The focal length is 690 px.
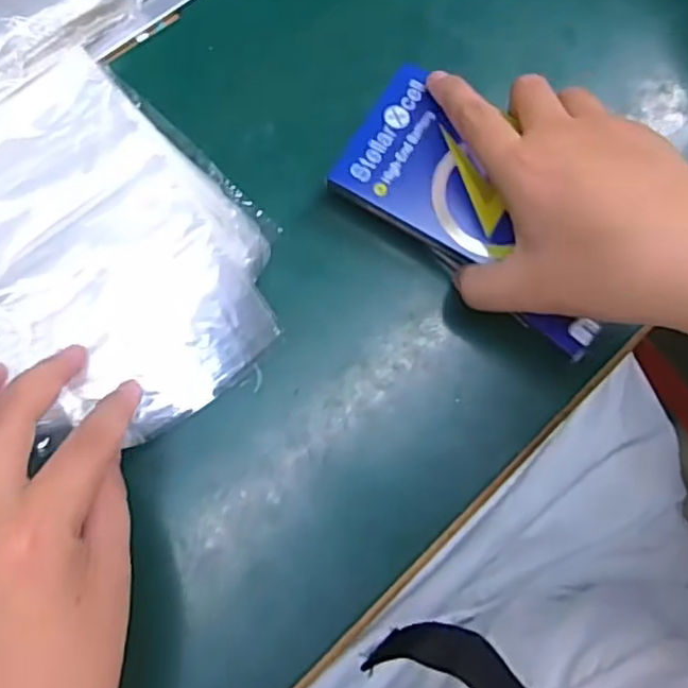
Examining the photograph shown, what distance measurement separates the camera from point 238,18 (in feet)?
1.208

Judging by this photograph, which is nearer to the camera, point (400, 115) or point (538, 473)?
point (400, 115)

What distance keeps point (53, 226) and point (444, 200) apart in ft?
0.609

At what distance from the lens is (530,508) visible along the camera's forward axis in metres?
0.428

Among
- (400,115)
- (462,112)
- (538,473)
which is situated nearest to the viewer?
(462,112)

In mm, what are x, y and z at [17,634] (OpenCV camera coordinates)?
(-99, 83, 231)

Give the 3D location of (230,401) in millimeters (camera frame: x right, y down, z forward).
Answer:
(-52, 21, 328)

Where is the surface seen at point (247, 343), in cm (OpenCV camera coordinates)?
(-4.4, -0.5, 32.1)

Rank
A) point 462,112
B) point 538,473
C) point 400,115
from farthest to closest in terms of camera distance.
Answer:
point 538,473 > point 400,115 > point 462,112

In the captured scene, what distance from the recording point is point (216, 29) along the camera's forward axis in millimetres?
365

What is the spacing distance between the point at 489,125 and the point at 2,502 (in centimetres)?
23.2

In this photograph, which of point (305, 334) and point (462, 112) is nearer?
point (462, 112)

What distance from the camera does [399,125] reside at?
12.77 inches

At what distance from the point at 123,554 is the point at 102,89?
0.220 meters

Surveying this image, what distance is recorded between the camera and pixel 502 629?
1.268 feet

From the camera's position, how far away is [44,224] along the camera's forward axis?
0.322m

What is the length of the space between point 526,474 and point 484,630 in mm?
87

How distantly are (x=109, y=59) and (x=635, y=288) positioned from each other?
0.956 feet

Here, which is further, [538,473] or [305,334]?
[538,473]

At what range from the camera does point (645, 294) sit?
0.805ft

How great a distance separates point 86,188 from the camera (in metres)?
0.324

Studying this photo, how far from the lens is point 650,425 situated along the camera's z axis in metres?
0.473

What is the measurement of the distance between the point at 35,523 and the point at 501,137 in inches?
8.83
